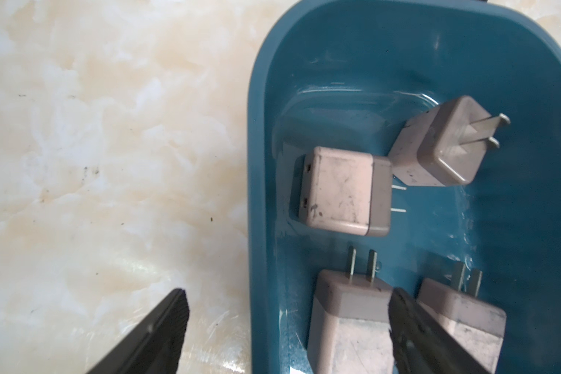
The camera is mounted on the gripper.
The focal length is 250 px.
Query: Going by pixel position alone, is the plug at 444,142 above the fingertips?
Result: yes
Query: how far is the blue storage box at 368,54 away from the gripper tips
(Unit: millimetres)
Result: ~123 mm
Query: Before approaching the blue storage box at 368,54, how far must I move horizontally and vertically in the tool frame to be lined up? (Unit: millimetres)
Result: 43 mm to the right, 76 mm up
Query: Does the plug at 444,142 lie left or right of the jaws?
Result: right
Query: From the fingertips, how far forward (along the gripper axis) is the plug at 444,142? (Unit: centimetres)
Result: ~5.2 cm
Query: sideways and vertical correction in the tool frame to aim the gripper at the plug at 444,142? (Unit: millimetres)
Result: 77 mm to the right, 41 mm up
